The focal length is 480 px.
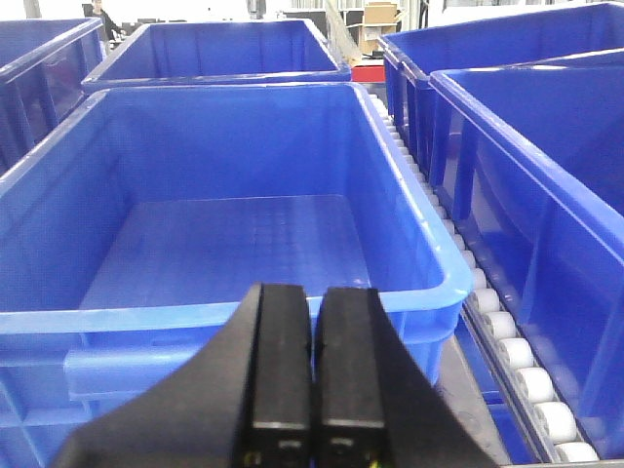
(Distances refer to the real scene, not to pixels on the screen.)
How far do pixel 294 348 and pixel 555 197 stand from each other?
0.319 m

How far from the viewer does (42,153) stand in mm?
413

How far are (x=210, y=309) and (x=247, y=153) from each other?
0.409m

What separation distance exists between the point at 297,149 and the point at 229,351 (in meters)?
0.547

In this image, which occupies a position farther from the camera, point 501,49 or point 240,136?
point 501,49

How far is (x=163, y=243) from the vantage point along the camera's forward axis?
1.858 ft

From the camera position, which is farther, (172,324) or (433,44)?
(433,44)

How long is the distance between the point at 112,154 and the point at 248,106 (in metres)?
0.172

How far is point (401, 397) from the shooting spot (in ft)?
0.265

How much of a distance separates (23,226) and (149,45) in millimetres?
663

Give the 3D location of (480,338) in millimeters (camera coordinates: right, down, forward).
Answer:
(176, 124, 471)

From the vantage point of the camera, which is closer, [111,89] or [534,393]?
[534,393]

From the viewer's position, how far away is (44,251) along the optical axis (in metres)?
0.405

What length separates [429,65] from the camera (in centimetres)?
94.5

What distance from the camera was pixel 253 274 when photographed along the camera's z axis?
51.3cm

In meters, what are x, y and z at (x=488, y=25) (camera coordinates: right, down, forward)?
(0.362, -0.355, 0.924)

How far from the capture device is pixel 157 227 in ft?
1.956

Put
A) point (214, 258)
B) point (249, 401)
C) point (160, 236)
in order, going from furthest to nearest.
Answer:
1. point (160, 236)
2. point (214, 258)
3. point (249, 401)

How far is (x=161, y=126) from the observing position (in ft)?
1.976

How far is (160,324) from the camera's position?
0.228 m

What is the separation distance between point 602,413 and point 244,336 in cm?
34.4

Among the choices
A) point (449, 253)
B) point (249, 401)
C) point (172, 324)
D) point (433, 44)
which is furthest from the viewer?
point (433, 44)

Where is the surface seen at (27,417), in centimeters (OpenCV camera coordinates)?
(-14.9, 11.3, 26.5)
